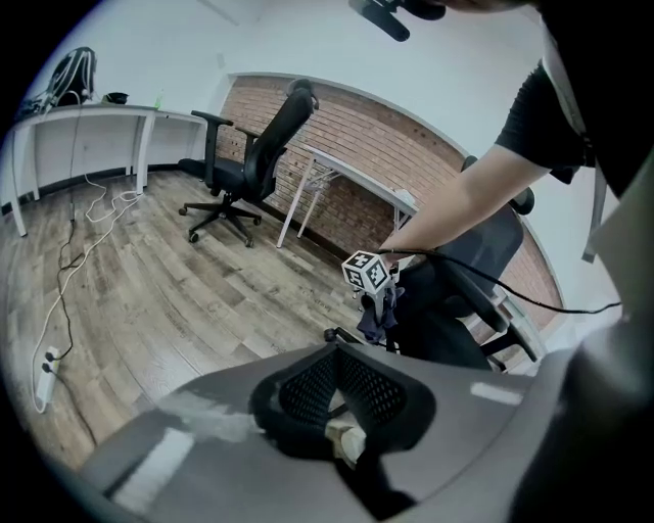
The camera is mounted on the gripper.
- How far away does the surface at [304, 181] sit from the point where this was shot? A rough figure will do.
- ~90 centimetres
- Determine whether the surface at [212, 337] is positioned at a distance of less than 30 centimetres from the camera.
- Nope
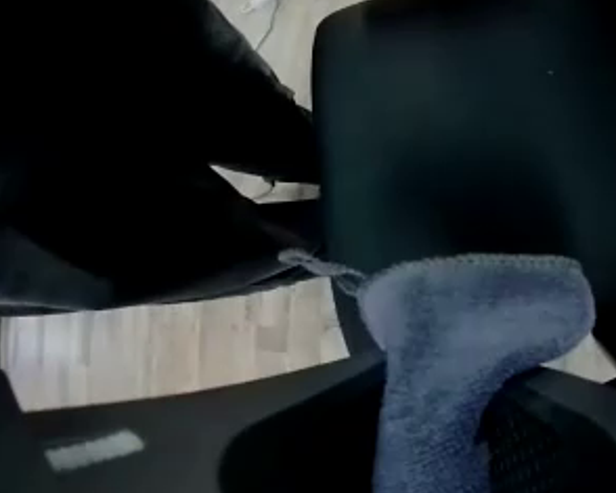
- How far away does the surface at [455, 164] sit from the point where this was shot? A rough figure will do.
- ~29 centimetres
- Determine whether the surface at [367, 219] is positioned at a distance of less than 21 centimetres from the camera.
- Nope
